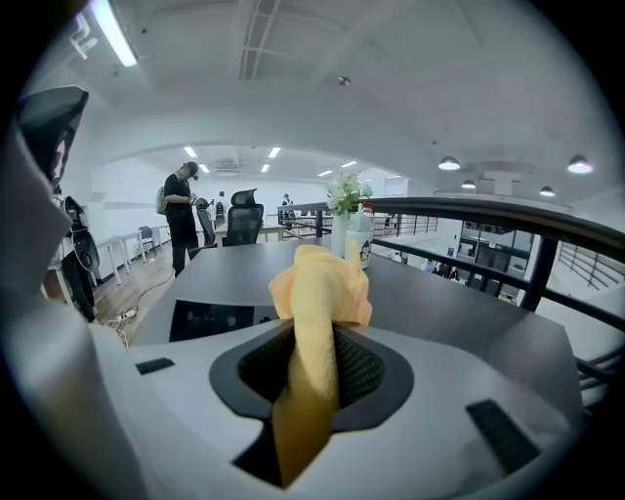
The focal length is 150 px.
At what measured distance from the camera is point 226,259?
57.2 cm

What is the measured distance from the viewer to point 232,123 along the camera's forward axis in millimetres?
1832

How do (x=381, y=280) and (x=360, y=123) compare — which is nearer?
(x=381, y=280)

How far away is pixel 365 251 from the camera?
0.467m

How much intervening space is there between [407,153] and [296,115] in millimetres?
3167

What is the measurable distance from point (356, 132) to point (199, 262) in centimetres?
358.8

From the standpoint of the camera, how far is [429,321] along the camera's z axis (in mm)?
227

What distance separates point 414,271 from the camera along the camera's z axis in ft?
1.480

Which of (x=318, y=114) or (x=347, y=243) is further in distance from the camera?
(x=318, y=114)

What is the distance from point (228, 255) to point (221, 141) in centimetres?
247.0

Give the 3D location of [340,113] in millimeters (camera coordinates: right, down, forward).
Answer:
(522, -2666, 2348)

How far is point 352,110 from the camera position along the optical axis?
7.733ft

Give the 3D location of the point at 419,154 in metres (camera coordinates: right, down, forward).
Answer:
(3.153, -2.751, 3.447)

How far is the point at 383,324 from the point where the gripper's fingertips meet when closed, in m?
0.210

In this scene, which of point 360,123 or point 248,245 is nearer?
point 248,245

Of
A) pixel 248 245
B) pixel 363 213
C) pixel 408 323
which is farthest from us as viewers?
pixel 248 245

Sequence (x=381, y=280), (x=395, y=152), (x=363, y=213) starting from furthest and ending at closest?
1. (x=395, y=152)
2. (x=363, y=213)
3. (x=381, y=280)

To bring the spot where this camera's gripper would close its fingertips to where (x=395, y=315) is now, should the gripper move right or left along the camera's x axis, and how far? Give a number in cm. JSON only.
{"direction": "right", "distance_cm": 17.1}

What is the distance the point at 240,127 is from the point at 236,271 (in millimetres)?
2719

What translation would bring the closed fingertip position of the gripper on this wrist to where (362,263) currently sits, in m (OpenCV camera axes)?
(0.168, 0.003, 0.368)

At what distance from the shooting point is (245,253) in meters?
0.661

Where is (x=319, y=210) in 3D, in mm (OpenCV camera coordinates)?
(50, -325, 1308)

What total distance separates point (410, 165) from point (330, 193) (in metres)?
4.720

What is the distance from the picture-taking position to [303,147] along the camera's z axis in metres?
2.495

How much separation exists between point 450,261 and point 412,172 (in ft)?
15.574

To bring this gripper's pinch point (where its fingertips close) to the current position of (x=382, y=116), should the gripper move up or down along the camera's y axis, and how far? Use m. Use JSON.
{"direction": "up", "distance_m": 3.013}

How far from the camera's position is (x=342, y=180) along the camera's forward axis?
499 mm
